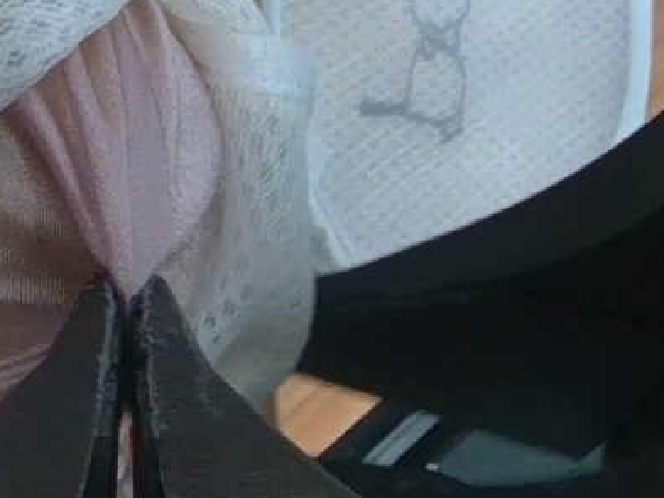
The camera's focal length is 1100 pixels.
- Estimate the camera's range to the pink bra at pixel (x=39, y=218).
(1) 134mm (2) 79mm
- 1
- Checking: how far is the bra pictogram at pixel (x=440, y=37) from my camera right now?
(1) 158mm (2) 304mm
- 2
- Estimate the distance between the camera and the surface at (x=257, y=206).
(1) 168mm (2) 345mm (3) 82mm (4) 40mm
- 1
